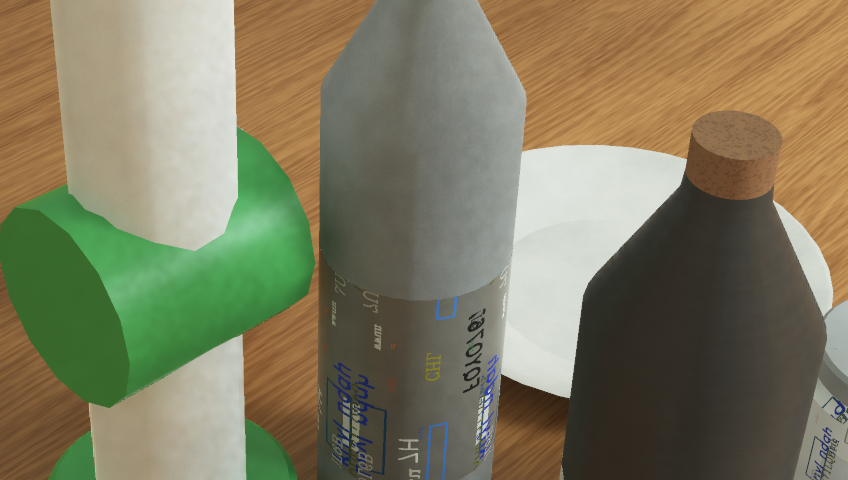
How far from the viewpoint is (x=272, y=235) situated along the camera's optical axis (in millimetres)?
714

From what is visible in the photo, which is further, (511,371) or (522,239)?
(522,239)

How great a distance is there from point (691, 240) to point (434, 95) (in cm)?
15.4

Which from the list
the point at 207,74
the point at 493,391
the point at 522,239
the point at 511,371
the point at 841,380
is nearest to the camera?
the point at 207,74

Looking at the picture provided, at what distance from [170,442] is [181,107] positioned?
6.78 inches

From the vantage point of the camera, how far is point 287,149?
1105mm

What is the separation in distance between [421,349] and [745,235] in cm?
22.0

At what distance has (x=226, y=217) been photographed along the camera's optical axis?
699 mm

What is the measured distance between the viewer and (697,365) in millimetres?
578

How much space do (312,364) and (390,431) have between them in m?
0.16

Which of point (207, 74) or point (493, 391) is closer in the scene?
point (207, 74)

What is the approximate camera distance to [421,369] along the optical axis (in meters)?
0.76

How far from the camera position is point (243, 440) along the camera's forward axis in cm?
79.4

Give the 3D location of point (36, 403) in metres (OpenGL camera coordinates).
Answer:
(-0.205, -0.086, -0.903)

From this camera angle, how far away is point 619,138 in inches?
44.59

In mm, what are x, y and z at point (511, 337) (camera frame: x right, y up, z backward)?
(49, -54, -953)

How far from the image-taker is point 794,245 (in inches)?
39.77

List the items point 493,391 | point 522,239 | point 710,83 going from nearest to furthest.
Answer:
1. point 493,391
2. point 522,239
3. point 710,83

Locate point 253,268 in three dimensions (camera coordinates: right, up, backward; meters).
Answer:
(-0.071, -0.012, -0.710)

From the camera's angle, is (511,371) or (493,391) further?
(511,371)

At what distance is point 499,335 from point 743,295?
223 millimetres

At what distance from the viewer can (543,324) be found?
967 mm

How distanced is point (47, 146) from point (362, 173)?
0.45m
